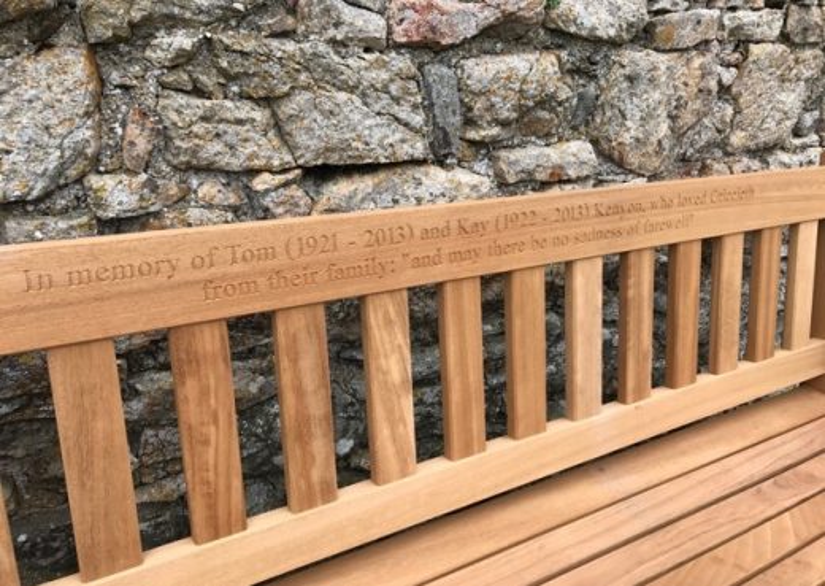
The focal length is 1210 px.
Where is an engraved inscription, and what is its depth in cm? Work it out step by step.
Pixel: (389, 245)
Opposite edges: (21, 289), (751, 200)
Apparent size = sqrt((751 - 21)^2 + (289 - 200)^2) = 735 px
Real size: about 93.2 cm
Distance = focal length * real size / apparent size = 1210 * 93.2 / 735 = 153.4 cm
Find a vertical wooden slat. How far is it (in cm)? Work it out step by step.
Pixel: (95, 458)
Opposite edges: (80, 346), (111, 572)
Apparent size = sqrt((111 - 80)^2 + (572 - 346)^2) = 228 px
Real size: about 26.4 cm
Distance = focal length * real size / apparent size = 1210 * 26.4 / 228 = 140.1 cm
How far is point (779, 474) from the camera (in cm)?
182.5
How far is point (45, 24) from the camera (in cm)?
152.3
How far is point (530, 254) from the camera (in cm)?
165.2
